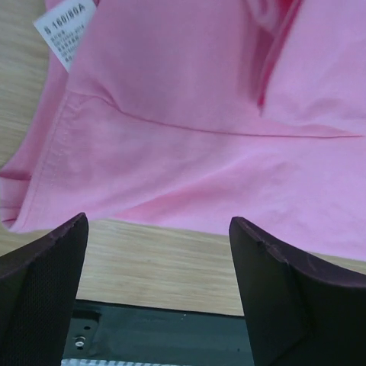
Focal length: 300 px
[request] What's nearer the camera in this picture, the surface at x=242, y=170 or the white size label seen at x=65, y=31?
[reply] the white size label seen at x=65, y=31
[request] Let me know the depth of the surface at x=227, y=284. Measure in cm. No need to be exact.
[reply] 29 cm
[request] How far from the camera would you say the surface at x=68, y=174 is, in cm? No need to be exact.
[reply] 20 cm
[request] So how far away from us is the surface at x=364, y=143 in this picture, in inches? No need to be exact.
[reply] 8 in
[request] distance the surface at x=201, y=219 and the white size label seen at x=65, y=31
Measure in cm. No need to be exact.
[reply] 16 cm
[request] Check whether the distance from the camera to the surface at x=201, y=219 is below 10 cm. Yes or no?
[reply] no
